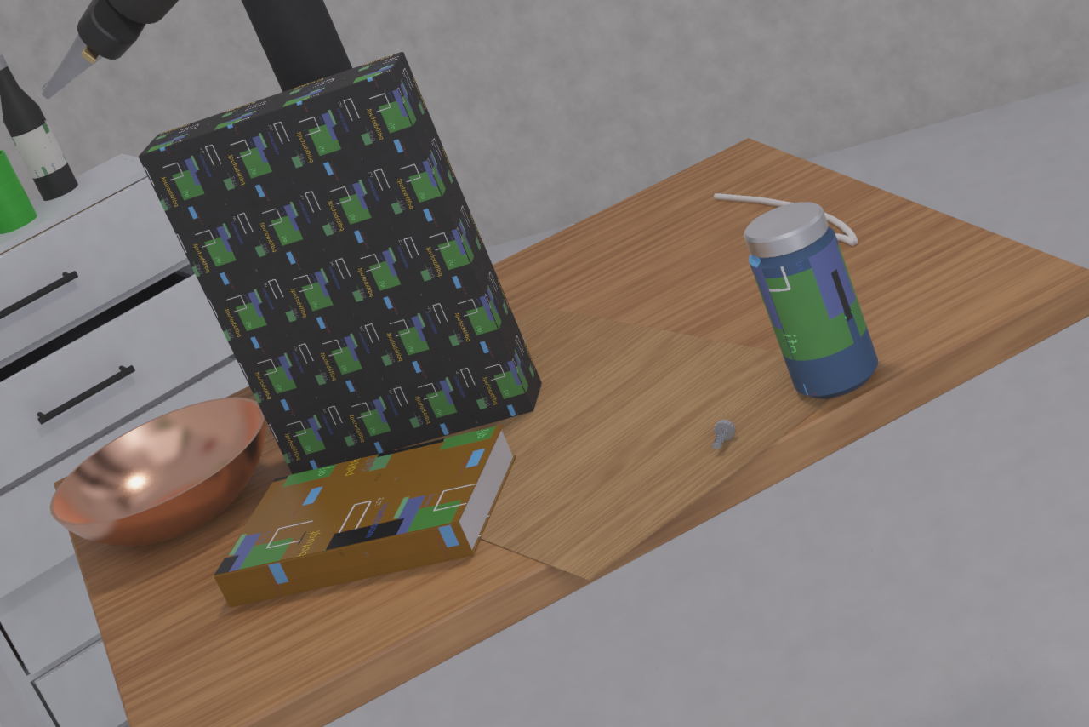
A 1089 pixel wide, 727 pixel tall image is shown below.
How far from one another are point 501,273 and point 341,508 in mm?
450

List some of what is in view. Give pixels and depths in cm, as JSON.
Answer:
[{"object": "book", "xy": [368, 518], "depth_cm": 137.2}, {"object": "bowl", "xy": [162, 474], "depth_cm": 162.8}]

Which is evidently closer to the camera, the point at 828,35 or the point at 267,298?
the point at 267,298

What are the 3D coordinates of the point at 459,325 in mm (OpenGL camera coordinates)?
(-63, 28, -1473)

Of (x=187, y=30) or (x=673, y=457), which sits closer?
(x=673, y=457)

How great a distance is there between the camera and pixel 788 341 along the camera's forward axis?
1324 mm

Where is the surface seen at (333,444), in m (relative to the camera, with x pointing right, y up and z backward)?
(-0.165, -0.064, -1.535)

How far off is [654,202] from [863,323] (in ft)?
1.689

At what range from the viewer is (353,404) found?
1517 mm

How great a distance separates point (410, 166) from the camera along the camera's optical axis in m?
1.421

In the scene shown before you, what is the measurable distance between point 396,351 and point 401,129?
0.585ft

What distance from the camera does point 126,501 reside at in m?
1.608

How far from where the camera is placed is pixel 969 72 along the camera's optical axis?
418.4cm

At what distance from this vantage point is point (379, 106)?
4.603ft

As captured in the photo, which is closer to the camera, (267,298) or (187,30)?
(267,298)

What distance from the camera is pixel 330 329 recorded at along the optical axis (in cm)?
149.0

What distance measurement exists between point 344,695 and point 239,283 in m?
0.368

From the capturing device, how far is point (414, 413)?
4.963ft
